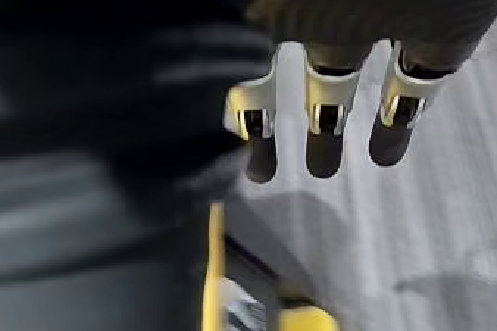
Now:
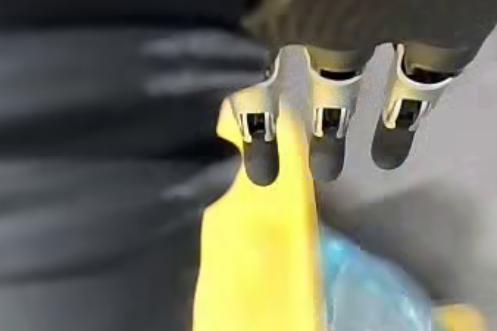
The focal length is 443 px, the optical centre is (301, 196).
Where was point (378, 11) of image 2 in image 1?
on the gripper
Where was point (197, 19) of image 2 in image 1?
on the gripper
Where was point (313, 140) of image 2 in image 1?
on the gripper
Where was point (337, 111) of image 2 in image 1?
on the gripper
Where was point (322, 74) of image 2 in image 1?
on the gripper
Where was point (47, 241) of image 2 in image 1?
on the gripper
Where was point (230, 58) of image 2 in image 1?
on the gripper
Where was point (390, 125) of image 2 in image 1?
on the gripper
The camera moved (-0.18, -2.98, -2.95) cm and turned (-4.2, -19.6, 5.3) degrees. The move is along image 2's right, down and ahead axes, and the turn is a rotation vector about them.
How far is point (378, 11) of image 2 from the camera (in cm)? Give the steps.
Match in image 1: it moves with the camera, so can't triangulate
Estimated depth: about 7.5 cm
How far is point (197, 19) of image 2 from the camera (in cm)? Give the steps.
Match in image 1: it moves with the camera, so can't triangulate
Estimated depth: about 4.8 cm
